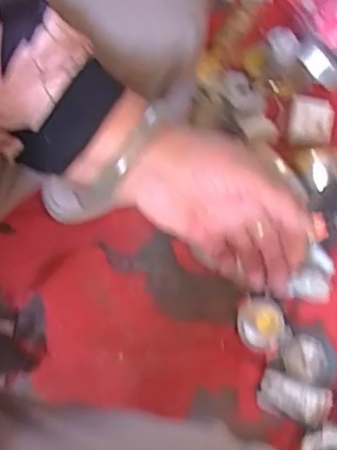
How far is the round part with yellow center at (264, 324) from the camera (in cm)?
79.6
